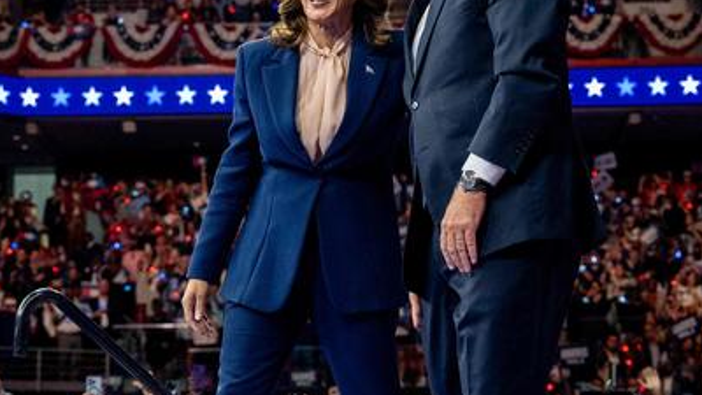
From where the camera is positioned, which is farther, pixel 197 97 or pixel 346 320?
pixel 197 97

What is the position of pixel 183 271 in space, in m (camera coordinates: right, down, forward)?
(-1.76, 0.77, 17.31)

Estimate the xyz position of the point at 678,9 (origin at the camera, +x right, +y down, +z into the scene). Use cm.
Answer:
(446, -256, 2225)

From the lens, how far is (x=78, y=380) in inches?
605

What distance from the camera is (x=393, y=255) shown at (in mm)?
3852

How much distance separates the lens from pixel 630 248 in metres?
17.8

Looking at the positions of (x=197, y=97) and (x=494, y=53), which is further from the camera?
(x=197, y=97)

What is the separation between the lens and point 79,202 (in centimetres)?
2091

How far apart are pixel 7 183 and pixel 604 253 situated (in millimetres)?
11612

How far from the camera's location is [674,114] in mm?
23175

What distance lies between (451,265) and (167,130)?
21.3 metres

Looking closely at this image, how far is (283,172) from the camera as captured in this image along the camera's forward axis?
152 inches

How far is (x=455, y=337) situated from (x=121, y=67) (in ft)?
61.8

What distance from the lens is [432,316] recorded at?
11.5 ft

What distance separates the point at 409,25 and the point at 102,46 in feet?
61.3

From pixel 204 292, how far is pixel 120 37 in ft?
58.9

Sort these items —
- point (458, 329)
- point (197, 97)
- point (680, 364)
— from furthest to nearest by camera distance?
1. point (197, 97)
2. point (680, 364)
3. point (458, 329)

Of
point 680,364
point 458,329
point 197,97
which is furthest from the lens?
point 197,97

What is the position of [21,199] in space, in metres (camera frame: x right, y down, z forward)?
(-4.03, 0.02, 20.23)

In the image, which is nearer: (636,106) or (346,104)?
(346,104)

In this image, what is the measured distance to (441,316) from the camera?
3.49m

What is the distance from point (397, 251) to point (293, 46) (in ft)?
1.83

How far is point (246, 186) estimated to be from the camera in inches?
156
